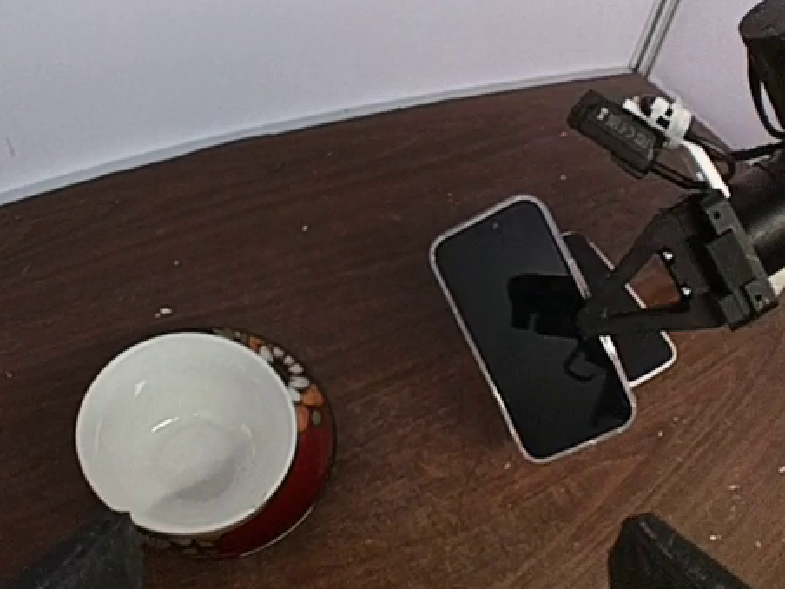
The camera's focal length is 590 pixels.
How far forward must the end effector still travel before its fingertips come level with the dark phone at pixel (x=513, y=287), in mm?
about 231 mm
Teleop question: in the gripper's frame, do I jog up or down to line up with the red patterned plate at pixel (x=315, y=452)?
down
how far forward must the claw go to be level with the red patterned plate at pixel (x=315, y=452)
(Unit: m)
about 0.194 m
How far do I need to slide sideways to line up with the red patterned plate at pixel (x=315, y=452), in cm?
left by 3.7 cm
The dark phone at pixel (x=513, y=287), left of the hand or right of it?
right
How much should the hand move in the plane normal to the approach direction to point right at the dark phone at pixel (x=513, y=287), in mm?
right by 78 mm / down by 68 mm
